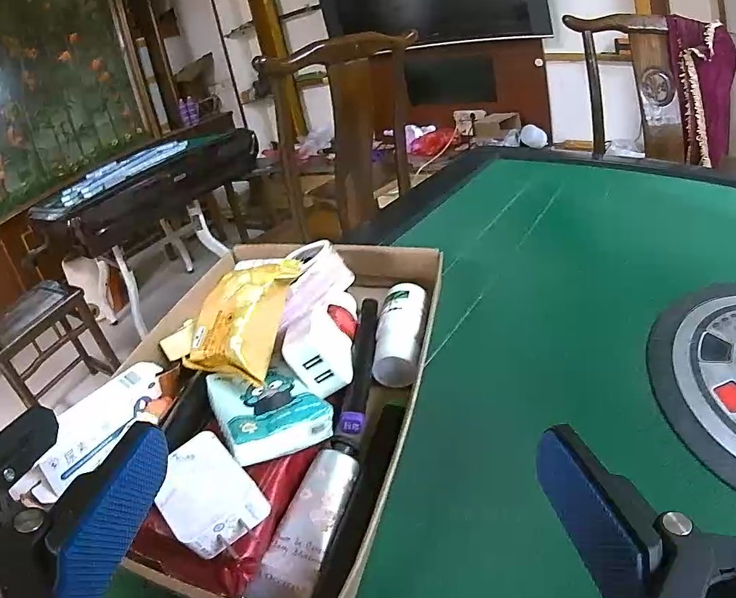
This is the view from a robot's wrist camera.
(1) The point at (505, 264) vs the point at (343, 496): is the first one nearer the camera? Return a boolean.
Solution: False
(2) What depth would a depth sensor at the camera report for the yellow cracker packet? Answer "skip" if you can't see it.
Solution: 244mm
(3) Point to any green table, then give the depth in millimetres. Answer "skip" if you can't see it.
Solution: (575, 267), 373mm
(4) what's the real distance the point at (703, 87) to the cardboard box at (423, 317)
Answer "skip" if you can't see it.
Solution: 1116mm
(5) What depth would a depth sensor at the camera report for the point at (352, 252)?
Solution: 381mm
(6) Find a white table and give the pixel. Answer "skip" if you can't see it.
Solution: skip
